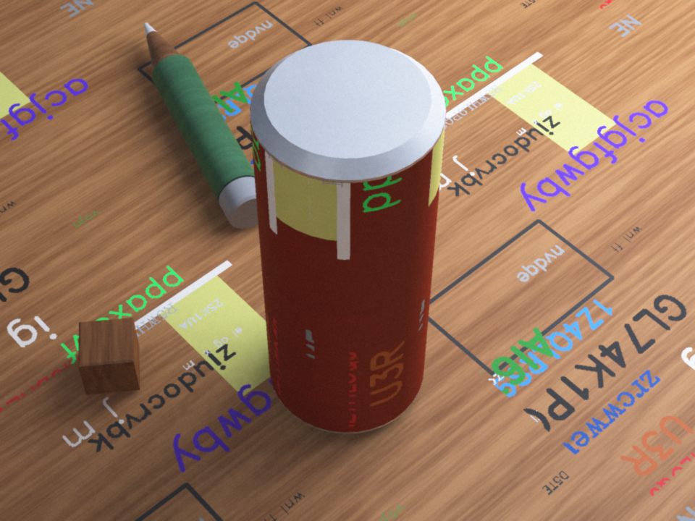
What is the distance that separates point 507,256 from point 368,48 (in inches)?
5.84

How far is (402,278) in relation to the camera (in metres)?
0.382

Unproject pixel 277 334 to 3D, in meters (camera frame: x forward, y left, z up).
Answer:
(0.414, 0.022, -0.023)

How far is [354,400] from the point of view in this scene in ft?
1.388

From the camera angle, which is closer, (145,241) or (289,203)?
(289,203)

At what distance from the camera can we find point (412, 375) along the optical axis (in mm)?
431

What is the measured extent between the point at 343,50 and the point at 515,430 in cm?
15.2

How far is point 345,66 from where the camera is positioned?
36.1 centimetres

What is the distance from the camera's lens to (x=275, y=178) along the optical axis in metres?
0.352

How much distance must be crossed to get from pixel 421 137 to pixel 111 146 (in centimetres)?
21.3

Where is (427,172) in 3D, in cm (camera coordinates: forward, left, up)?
(35.4, -2.1, 2.4)

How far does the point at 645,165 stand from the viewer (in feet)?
1.707

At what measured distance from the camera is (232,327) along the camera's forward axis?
47.1 centimetres

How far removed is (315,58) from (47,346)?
0.165 m

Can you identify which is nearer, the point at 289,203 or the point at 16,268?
the point at 289,203

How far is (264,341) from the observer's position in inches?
18.40

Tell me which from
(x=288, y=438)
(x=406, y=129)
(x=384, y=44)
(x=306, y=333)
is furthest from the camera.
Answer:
(x=384, y=44)
